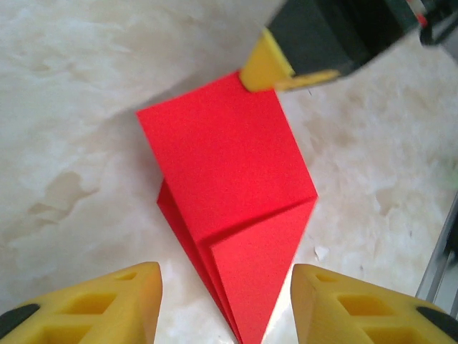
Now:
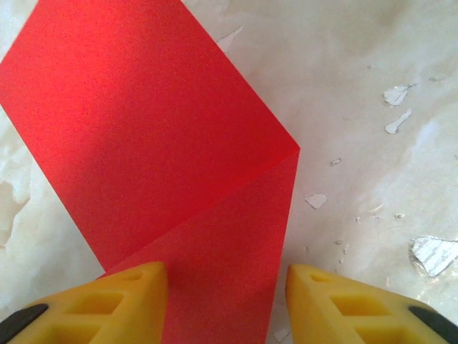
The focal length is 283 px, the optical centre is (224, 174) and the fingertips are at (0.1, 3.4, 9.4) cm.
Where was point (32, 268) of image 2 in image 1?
[90, 243]
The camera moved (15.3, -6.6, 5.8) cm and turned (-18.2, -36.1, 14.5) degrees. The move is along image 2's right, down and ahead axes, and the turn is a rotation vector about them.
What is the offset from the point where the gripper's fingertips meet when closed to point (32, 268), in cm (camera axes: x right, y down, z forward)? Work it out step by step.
In image 1: (90, 243)
Lens distortion: small
Corrected for the turn = (90, 243) rotated by (18.2, 36.1, -14.5) degrees = (287, 154)
Disparity in x = 287 − 32 = 255 px
Pixels from centre = 287 − 224 = 63 px
Depth = (focal length × move right − pixels from centre × move ahead) ÷ disparity = (283 × 15.3 − 63 × 5.8) ÷ 255 = (4329.9 − 365.4) ÷ 255 = 3964.5 ÷ 255 = 15.5 cm
Right of the camera ≈ -10.7 cm
Down from the camera ≈ 5.2 cm
From the fingertips = (right, down, depth) − fingertips = (-10.7, 5.2, 15.5) − (0.1, 3.4, 9.4) = (-10.8, 1.8, 6.1) cm
Between the fingers? no
